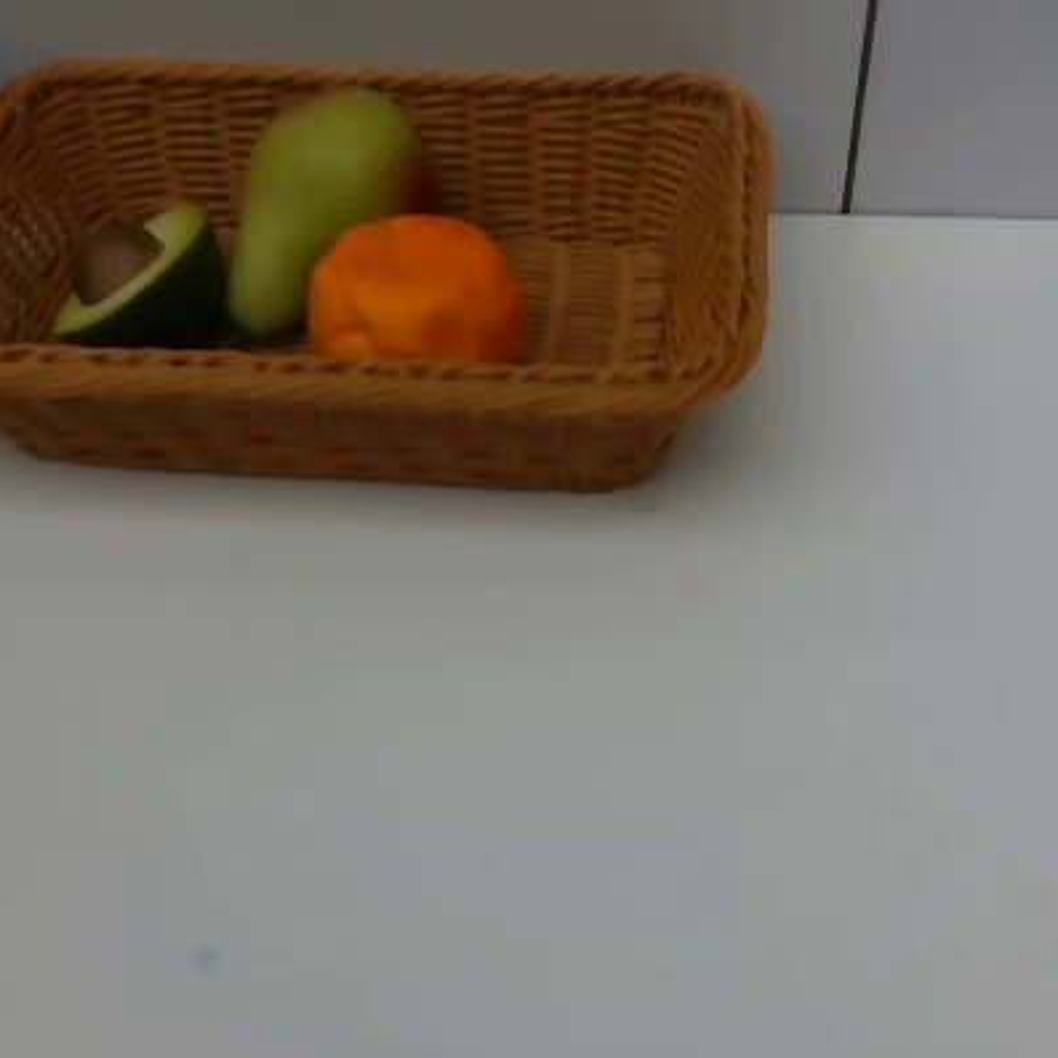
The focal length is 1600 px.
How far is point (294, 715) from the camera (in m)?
0.495
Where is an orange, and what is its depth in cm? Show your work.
Location: (414, 286)
Edge pixels: (310, 289), (521, 289)
Size in the image = 521 - 310 = 211 px
True size ~ 7.2 cm
Depth = focal length * true size / size in the image = 1600 * 7.2 / 211 = 54.6 cm
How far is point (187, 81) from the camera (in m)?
0.628
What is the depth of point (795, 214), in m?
0.675
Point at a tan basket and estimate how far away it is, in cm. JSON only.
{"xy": [622, 185], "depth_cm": 63.0}
